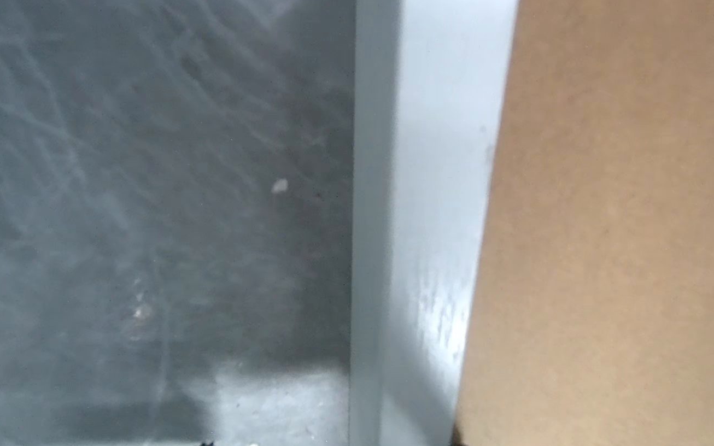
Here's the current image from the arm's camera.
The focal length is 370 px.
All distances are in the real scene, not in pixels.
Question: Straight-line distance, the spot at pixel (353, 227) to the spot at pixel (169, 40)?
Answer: 2.0 in

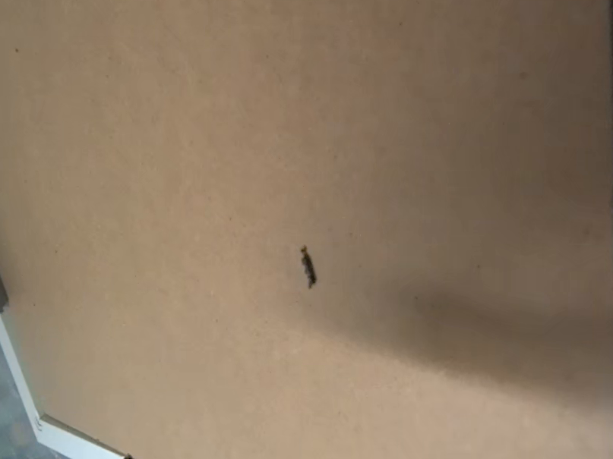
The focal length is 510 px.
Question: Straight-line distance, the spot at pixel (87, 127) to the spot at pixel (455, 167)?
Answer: 5.0 in

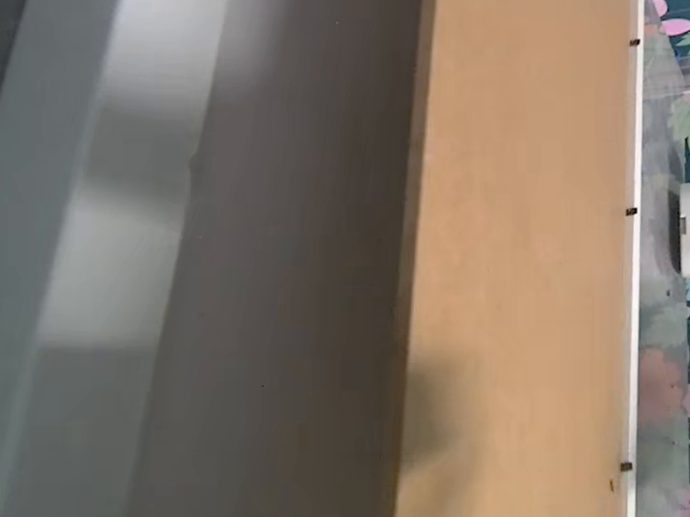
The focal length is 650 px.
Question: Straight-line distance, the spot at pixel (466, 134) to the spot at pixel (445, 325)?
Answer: 1.2 in

